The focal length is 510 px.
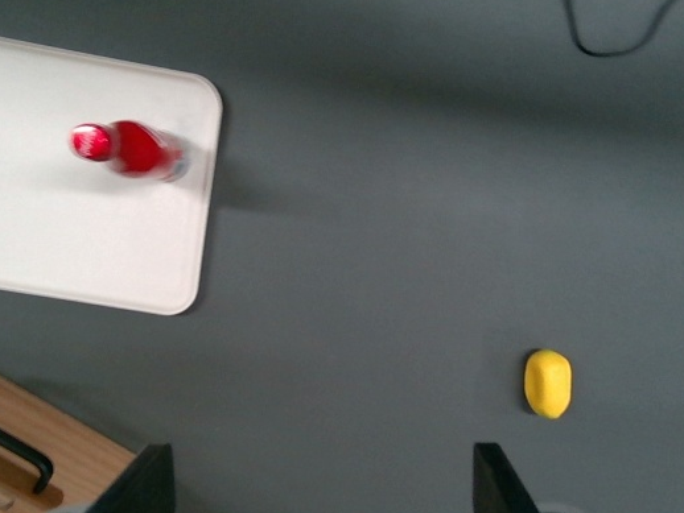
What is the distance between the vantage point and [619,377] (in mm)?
623

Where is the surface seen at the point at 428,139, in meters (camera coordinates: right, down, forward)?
(0.098, -0.133, 0.580)

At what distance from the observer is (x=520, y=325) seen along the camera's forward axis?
2.000 ft

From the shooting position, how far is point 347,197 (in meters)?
0.58

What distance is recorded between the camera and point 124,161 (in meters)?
0.44

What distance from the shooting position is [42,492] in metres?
0.48

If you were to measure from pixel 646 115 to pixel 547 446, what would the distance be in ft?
1.37

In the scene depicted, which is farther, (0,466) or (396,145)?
(396,145)

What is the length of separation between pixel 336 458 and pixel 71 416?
1.054 feet

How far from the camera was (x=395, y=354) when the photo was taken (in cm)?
60.7

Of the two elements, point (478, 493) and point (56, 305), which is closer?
point (478, 493)

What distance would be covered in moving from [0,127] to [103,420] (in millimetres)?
350

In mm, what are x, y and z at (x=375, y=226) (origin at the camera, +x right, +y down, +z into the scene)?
(39, -35, 589)

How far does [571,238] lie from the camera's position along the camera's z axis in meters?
0.60

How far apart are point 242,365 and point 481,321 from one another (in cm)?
29.1

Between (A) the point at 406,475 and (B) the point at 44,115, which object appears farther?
(A) the point at 406,475

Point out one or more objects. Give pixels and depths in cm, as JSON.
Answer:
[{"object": "tray", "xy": [40, 212], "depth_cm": 57.1}]

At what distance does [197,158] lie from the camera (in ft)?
1.87
